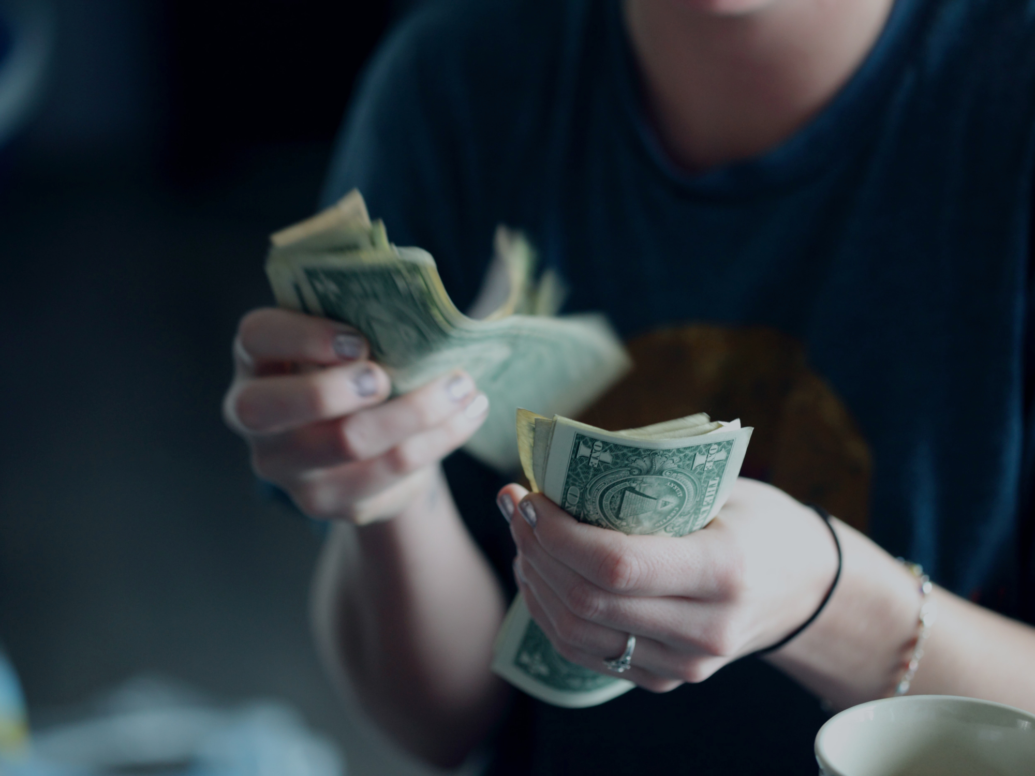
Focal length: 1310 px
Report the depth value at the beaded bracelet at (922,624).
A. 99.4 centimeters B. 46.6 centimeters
B. 46.6 centimeters
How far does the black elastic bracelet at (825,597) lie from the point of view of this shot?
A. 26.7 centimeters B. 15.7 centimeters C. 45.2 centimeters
C. 45.2 centimeters
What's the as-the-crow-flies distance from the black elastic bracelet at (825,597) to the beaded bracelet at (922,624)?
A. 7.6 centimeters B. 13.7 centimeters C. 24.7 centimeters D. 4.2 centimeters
D. 4.2 centimeters
